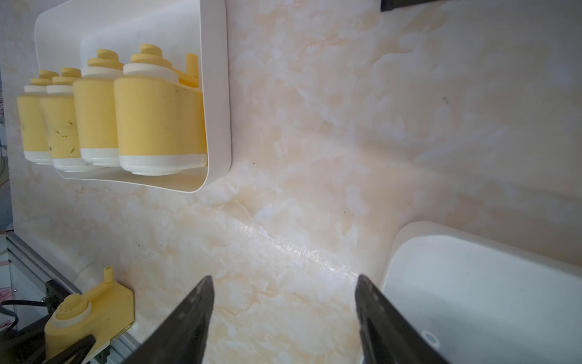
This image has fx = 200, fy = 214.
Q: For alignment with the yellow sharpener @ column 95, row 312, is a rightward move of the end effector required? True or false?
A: False.
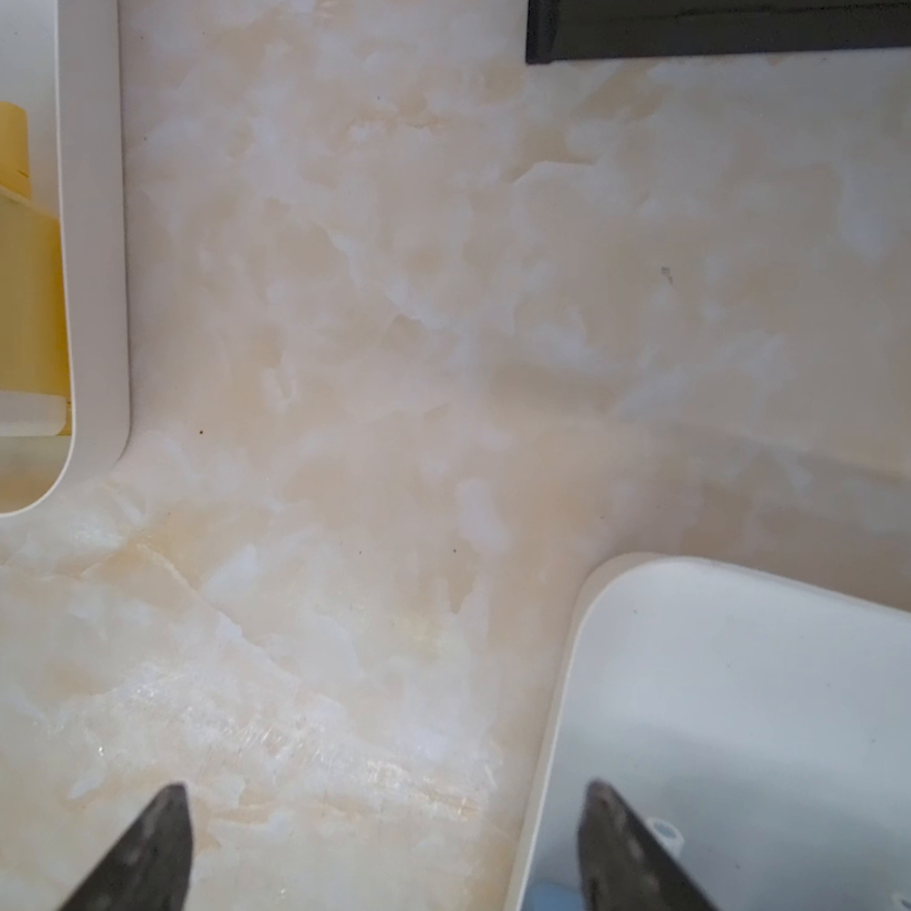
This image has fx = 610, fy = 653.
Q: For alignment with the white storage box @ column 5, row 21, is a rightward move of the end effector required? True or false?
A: False.
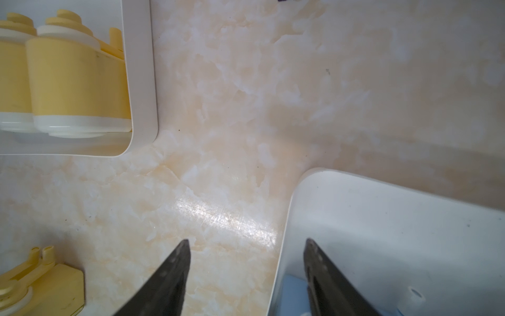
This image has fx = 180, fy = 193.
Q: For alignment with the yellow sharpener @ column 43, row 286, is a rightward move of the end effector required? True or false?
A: False.
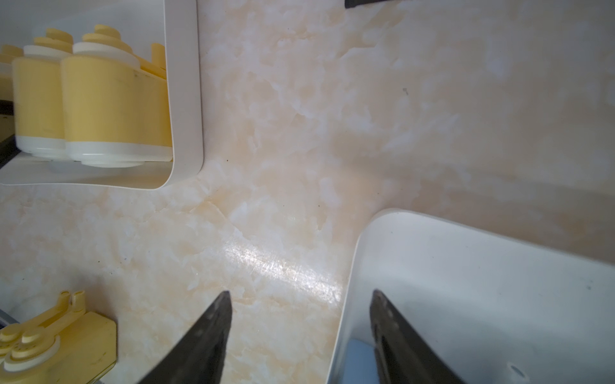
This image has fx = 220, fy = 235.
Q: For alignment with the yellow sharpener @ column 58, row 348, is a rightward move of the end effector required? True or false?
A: False.
